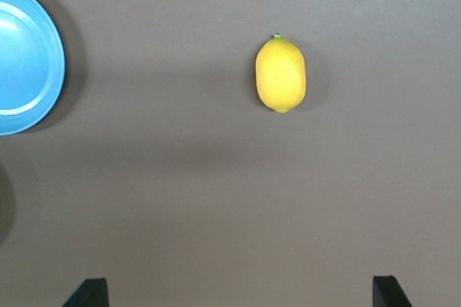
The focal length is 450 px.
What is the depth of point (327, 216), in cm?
60.7
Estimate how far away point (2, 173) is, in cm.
60.8
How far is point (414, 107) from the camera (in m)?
0.570
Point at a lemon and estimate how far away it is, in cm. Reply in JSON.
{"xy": [280, 60], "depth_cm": 50.0}
